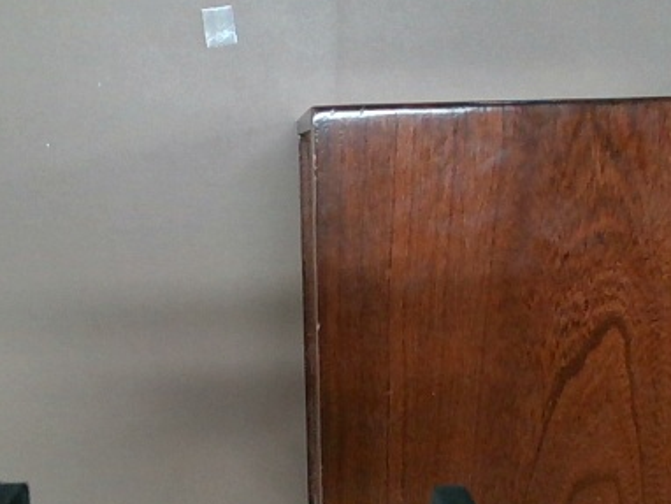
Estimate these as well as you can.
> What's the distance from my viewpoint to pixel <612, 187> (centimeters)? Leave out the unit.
36.2
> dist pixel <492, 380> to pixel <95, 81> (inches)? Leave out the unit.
14.6
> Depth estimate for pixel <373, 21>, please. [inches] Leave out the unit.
21.3
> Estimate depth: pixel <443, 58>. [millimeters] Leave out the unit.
550
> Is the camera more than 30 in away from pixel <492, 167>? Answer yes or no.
no
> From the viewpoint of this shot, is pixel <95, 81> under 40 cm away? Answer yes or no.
no
